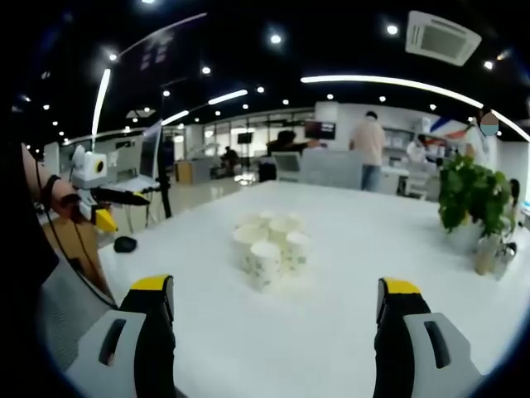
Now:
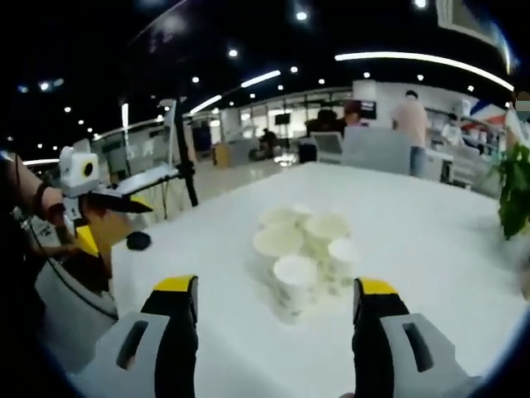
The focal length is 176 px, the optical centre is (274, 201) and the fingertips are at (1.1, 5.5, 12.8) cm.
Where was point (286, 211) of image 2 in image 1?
[255, 216]
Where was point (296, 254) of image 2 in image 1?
[265, 241]
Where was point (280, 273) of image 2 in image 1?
[255, 251]
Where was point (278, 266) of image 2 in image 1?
[253, 248]
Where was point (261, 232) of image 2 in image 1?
[237, 230]
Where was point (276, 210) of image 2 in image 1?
[247, 216]
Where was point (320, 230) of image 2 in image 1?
[282, 227]
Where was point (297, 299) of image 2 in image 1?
[268, 271]
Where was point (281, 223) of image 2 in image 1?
[252, 224]
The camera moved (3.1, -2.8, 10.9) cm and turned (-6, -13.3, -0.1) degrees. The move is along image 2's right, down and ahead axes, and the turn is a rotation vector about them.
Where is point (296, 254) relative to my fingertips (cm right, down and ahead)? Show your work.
Match in image 1: (265, 241)
Lens distortion: small
Without the rotation = (265, 241) rotated by (6, 13.3, 0.1) degrees = (306, 222)
Disparity in y = 222 − 254 = -32 px
Pixels from centre = 222 − 201 = 21 px
Depth = (focal length × move down − pixels from centre × move ahead) / disparity = (176 × (-2.8) − 21 × 10.9) / (-32) = (-492.8 − 228.9) / (-32) = -721.7 / (-32) = 22.6 cm
Right of the camera ≈ 3.0 cm
Down from the camera ≈ 7.0 cm
Offset = (right, down, depth) − fingertips = (3.0, 7.0, 22.6) − (1.1, 5.5, 12.8) = (1.9, 1.5, 9.8) cm
Between the fingers? no
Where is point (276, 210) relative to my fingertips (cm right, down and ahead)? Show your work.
Match in image 1: (247, 216)
Lens distortion: small
Without the rotation = (247, 216) rotated by (6, 13.3, 0.1) degrees = (288, 197)
Disparity in y = 197 − 210 = -13 px
Pixels from centre = 197 − 201 = -4 px
Depth = (focal length × move down − pixels from centre × move ahead) / disparity = (176 × (-2.8) − (-4) × 10.9) / (-13) = (-492.8 − (-43.6)) / (-13) = -449.2 / (-13) = 34.6 cm
Right of the camera ≈ 0.4 cm
Down from the camera ≈ 1.6 cm
Offset = (right, down, depth) − fingertips = (0.4, 1.6, 34.6) − (1.1, 5.5, 12.8) = (-0.7, -3.9, 21.8) cm
Between the fingers? no
